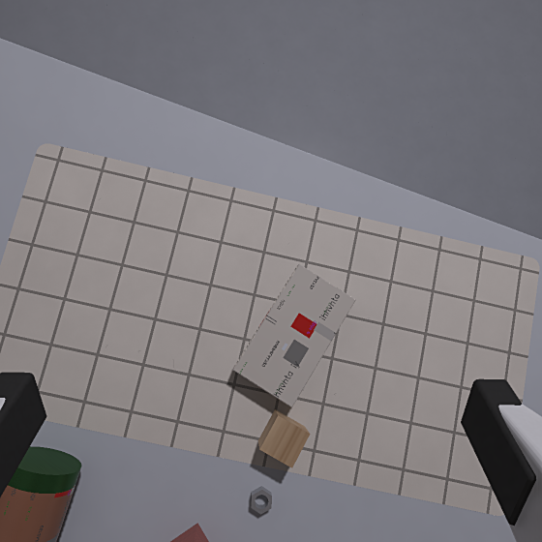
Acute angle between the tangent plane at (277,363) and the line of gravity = 90°
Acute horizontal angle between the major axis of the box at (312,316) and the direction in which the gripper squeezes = 59°
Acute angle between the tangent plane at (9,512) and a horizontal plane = 5°
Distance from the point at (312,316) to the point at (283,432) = 11.0 cm
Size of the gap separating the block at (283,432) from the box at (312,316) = 1.1 cm
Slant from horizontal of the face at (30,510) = 22°
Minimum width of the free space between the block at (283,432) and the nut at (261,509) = 3.5 cm
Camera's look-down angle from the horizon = 81°
